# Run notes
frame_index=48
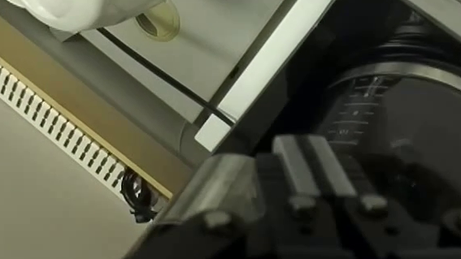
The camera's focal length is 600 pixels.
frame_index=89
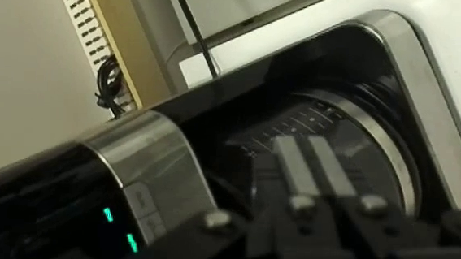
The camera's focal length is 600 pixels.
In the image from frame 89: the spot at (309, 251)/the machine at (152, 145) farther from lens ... machine at (152, 145)
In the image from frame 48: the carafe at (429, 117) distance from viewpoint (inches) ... 13.2
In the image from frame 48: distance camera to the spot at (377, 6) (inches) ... 15.0
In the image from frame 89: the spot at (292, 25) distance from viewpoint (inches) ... 20.5
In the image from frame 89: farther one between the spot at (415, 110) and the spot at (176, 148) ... spot at (415, 110)
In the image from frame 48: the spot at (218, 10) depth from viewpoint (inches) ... 26.4
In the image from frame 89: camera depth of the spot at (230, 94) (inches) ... 15.3
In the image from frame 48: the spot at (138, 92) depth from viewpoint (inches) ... 29.9
